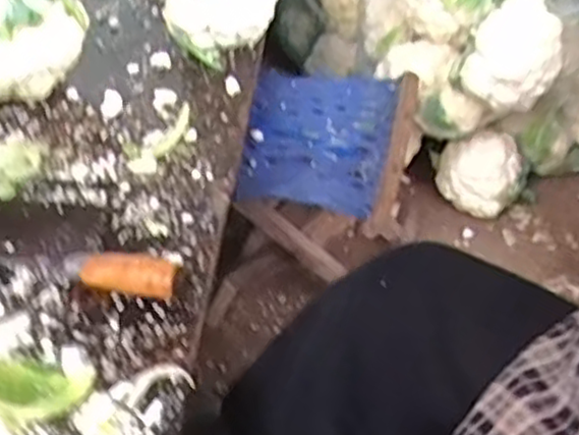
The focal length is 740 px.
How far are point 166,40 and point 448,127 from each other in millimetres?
464

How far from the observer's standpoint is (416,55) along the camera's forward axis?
4.015ft

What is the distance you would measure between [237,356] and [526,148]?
0.65m

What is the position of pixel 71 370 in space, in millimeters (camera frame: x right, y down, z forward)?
(-169, 118, 587)

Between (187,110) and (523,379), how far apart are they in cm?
60.2

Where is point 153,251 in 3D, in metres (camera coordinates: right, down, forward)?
(-0.126, 0.031, 0.697)

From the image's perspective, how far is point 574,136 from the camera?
4.283ft

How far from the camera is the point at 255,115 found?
1.05 metres

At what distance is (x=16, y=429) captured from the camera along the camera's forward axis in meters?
0.55

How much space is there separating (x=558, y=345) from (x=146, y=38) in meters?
0.81

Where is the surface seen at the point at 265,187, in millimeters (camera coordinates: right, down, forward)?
(-31, -38, 952)

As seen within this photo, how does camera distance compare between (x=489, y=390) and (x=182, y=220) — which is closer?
(x=489, y=390)

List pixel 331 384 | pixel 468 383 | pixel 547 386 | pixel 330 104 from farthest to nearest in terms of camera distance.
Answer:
pixel 330 104 > pixel 331 384 > pixel 468 383 > pixel 547 386

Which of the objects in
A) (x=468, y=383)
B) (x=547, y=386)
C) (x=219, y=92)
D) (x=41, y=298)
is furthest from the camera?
(x=219, y=92)

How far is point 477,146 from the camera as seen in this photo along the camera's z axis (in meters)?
1.26

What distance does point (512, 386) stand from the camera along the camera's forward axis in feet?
1.26

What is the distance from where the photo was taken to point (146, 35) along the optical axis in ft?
3.51

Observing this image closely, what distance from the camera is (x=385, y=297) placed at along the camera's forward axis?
46.9cm

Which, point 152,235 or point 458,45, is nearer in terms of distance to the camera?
point 152,235

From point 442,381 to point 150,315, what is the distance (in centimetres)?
28.7

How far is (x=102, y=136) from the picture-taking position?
869 millimetres

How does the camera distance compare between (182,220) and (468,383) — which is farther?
(182,220)

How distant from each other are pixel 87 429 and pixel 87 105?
0.48 meters
